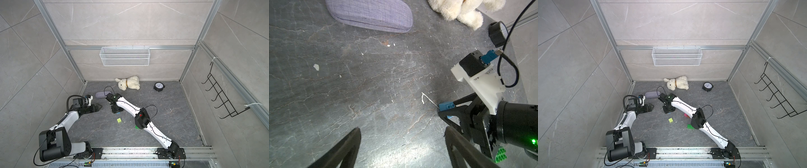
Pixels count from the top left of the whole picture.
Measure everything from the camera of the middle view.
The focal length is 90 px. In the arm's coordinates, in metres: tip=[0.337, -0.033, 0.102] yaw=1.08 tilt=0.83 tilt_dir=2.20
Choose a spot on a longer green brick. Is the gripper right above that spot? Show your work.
Longer green brick: pixel (500, 156)
Spot straight below the gripper: (382, 121)
Offset right in the picture ≈ 0.358 m
Offset up in the picture ≈ -0.110 m
Picture right, in the arm's axes = (cos(yaw), sin(yaw)) = (cos(1.08), sin(1.08)) = (0.471, 0.882)
Picture up, in the arm's axes = (-sin(yaw), cos(yaw)) = (-0.882, 0.471)
Move = offset right * picture right + offset up * picture up = 0.358 * (0.471, 0.882) + (-0.110) * (-0.882, 0.471) = (0.266, 0.264) m
Target = tip + move = (0.337, -0.033) + (0.266, 0.264) = (0.603, 0.231) m
Distance to move = sqrt(0.266^2 + 0.264^2) = 0.375 m
Lined up (within 0.02 m)? 0.375 >= 0.02, so no
